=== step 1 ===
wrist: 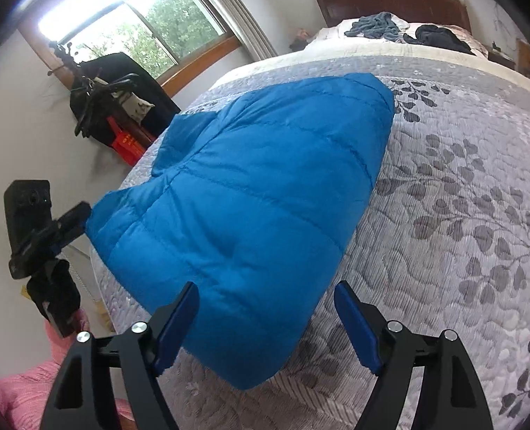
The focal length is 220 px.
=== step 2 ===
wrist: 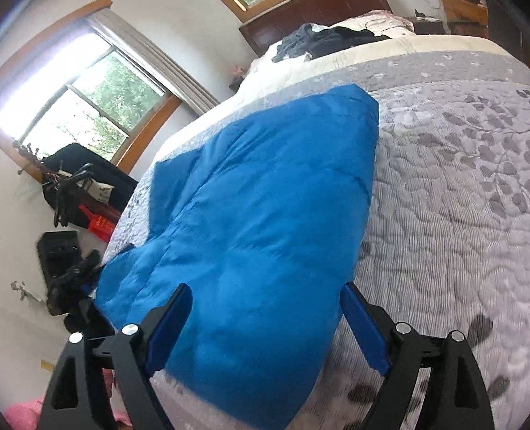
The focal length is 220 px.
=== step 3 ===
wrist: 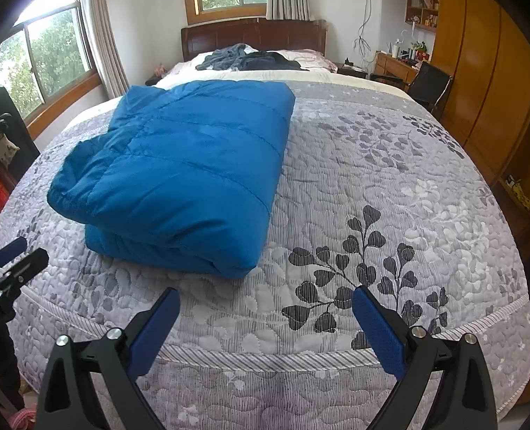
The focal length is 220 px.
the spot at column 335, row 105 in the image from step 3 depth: 42.5 cm
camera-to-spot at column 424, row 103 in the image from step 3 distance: 115.8 cm
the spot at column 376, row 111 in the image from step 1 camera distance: 16.8 cm
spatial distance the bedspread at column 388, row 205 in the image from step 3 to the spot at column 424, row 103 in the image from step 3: 168.0 cm
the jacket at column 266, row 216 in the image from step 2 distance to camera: 14.0 cm
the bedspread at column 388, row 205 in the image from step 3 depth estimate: 23.8 cm
